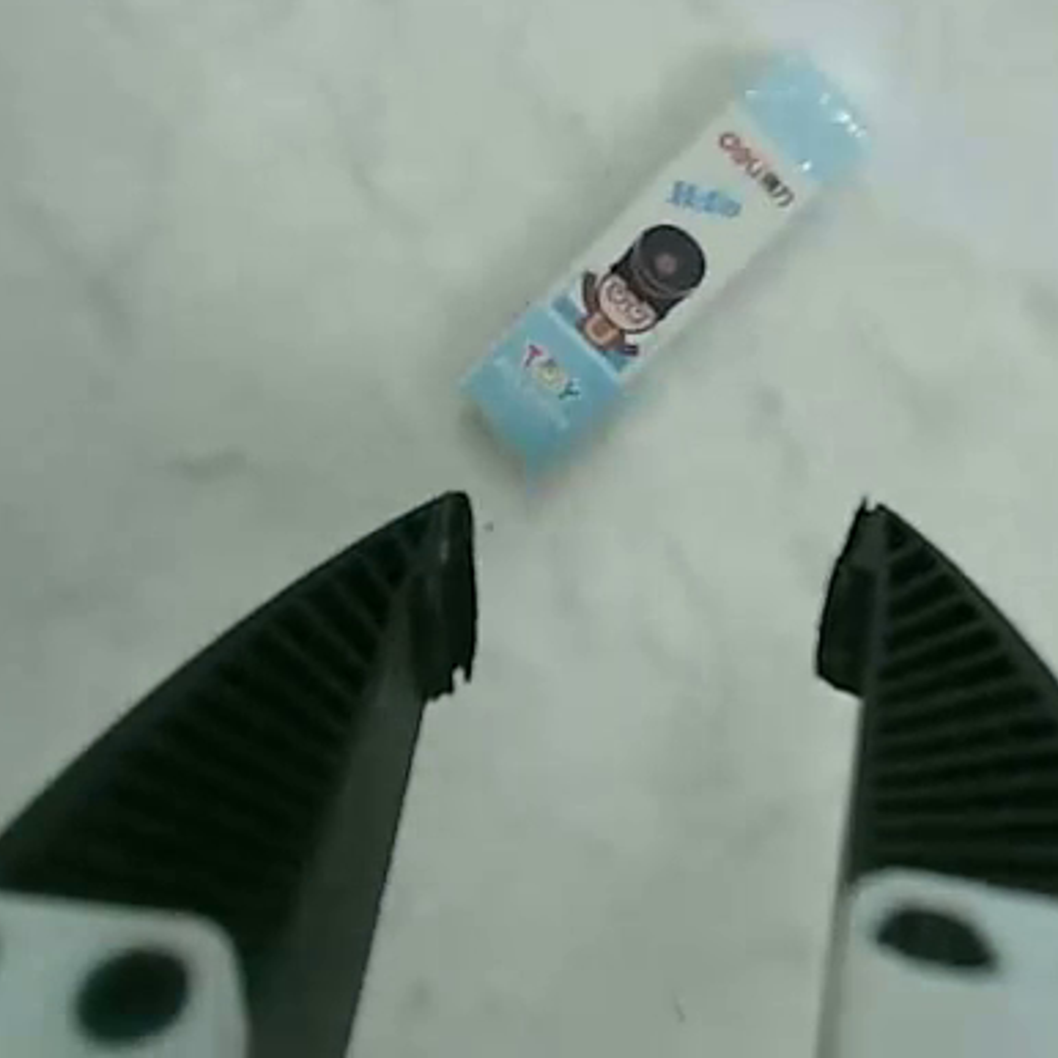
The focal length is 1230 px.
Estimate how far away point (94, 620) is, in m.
0.207
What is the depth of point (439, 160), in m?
0.186
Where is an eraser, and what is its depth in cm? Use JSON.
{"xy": [711, 209], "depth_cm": 17.5}
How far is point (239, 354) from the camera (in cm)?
19.6
